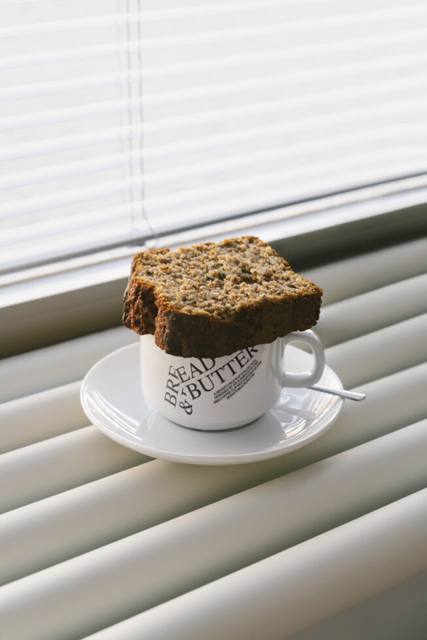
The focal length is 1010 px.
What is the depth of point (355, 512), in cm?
57.2
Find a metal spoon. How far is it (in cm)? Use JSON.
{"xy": [339, 392], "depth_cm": 62.0}
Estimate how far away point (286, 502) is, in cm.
56.6
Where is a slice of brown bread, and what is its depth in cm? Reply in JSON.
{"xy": [217, 296], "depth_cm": 56.7}
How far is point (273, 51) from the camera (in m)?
0.823
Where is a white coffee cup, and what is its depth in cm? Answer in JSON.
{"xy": [223, 383], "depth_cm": 56.5}
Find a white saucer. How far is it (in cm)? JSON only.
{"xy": [204, 447], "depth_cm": 57.0}
